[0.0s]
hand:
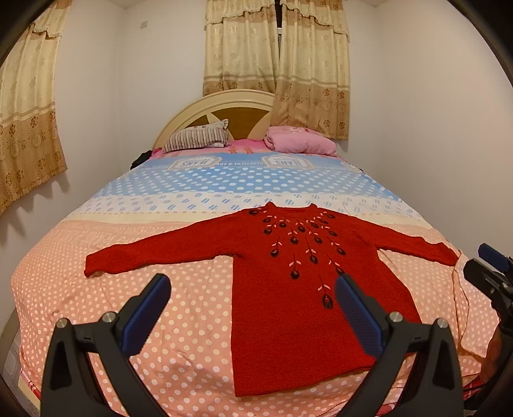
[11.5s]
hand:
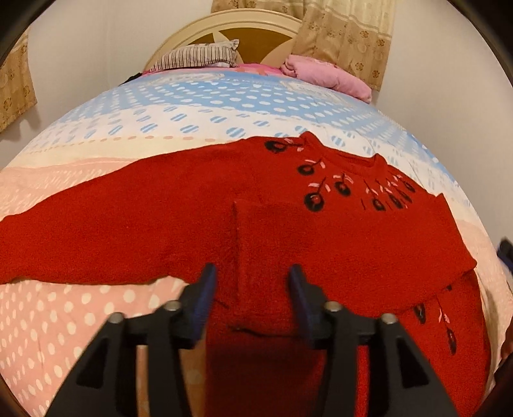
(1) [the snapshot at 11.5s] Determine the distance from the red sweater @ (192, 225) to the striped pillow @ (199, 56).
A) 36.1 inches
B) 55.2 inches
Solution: B
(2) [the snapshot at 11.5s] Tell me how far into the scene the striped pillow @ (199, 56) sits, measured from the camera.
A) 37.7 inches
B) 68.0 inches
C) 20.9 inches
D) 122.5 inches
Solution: A
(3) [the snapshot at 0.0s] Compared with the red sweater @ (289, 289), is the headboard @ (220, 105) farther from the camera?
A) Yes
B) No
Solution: A
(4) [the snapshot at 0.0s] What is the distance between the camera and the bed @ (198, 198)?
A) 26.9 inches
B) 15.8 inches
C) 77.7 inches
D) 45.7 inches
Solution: A
